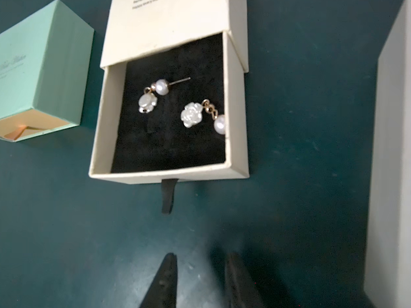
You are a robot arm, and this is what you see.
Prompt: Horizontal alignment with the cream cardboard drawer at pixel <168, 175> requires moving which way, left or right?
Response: left

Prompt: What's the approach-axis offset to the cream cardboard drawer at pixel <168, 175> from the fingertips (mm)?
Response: 23mm

